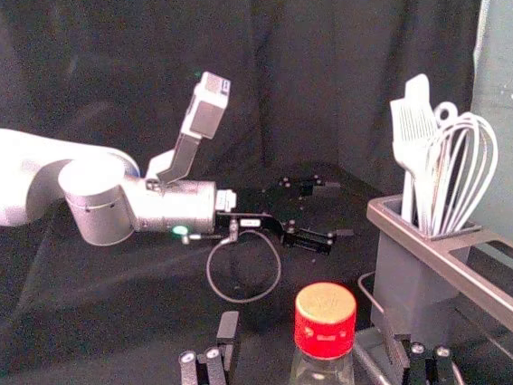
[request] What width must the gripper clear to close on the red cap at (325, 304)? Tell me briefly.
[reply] Around 27 millimeters across.
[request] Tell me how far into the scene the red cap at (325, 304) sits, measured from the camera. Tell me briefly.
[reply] Depth: 166 millimeters.
